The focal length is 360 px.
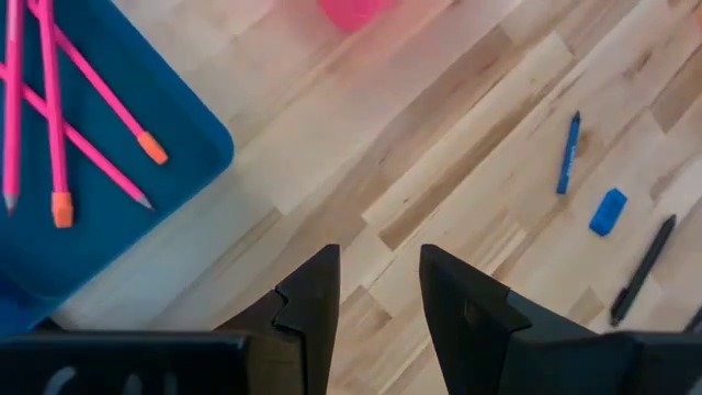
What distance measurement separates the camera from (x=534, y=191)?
1.177 feet

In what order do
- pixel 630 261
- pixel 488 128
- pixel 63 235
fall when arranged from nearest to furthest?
pixel 63 235, pixel 488 128, pixel 630 261

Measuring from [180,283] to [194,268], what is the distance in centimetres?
1.6

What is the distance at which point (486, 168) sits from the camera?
34.6 centimetres

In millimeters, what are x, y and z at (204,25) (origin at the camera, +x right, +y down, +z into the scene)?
(-119, -141, 283)

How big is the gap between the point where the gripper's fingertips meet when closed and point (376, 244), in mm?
210

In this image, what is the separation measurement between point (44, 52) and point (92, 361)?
1.005 feet

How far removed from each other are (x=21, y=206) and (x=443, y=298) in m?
0.305

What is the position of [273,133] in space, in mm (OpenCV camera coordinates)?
(-67, -56, 297)

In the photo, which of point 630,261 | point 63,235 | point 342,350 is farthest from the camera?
point 630,261

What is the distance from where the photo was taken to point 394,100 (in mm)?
323

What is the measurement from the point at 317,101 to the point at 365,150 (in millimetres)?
60

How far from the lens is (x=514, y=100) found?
1.159 ft

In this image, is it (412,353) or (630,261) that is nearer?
(412,353)

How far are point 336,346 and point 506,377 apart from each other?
0.270m

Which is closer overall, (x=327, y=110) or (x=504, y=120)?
(x=327, y=110)

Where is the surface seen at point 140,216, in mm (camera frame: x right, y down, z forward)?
(-162, 12, 269)

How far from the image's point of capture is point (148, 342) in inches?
1.40

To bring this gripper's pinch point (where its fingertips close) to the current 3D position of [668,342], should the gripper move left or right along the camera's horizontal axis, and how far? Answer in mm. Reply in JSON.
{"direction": "right", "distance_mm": 23}

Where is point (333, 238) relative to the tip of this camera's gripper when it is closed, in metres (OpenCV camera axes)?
(-0.027, 0.014, 0.200)

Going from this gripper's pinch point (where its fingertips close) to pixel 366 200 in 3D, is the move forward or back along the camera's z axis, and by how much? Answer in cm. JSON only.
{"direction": "forward", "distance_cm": 20.7}

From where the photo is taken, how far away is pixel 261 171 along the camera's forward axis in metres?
0.294

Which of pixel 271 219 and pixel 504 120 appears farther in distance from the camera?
pixel 504 120

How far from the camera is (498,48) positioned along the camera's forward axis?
349mm

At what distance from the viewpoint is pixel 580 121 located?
1.215ft

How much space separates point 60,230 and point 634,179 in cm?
54.3

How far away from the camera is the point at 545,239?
36.2 cm
